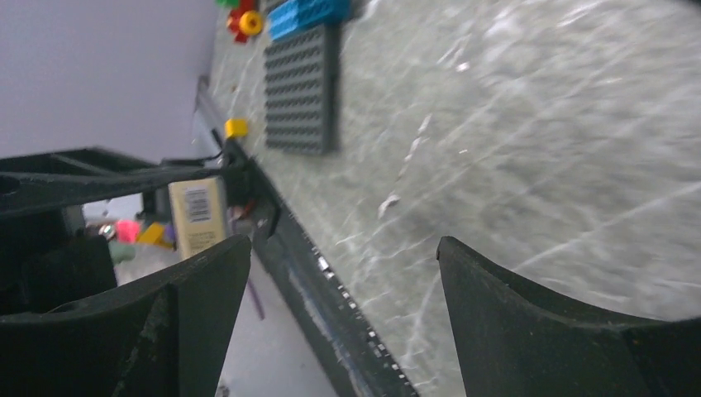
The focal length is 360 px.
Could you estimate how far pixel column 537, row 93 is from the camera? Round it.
22 cm.
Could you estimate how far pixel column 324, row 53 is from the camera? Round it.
36 cm.
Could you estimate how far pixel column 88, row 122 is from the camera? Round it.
65 cm.
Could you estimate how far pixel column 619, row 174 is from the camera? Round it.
19 cm.
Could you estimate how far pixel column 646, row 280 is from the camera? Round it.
19 cm.
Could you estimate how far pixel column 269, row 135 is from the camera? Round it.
46 cm.
